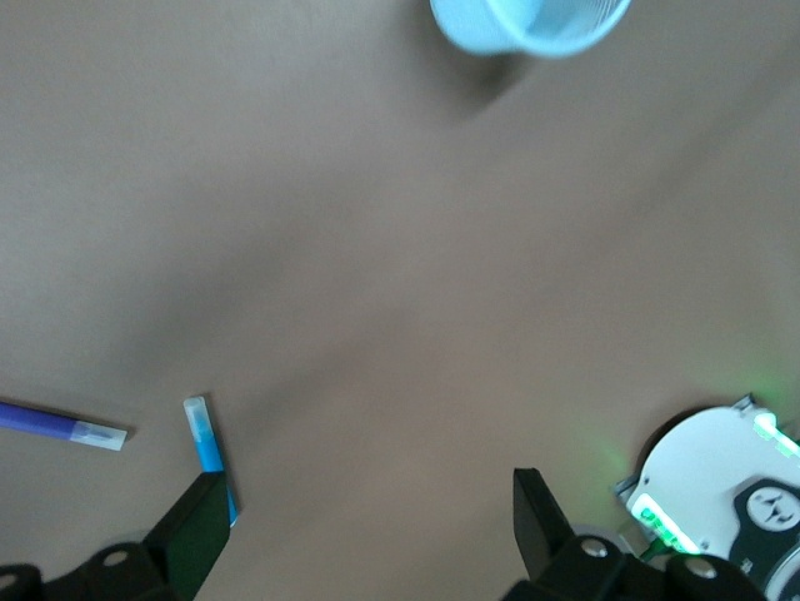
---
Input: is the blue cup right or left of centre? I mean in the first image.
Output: right
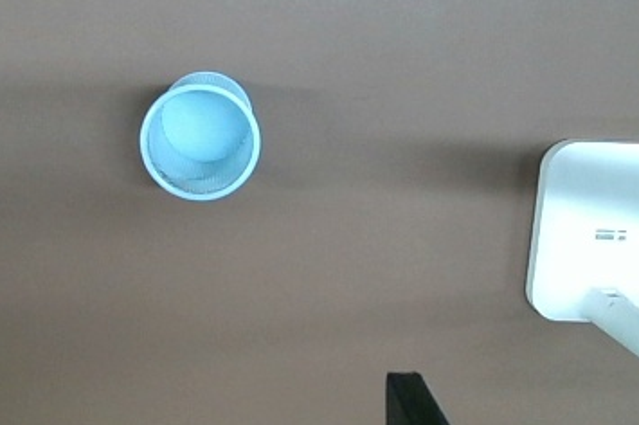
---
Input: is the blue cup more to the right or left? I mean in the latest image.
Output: left
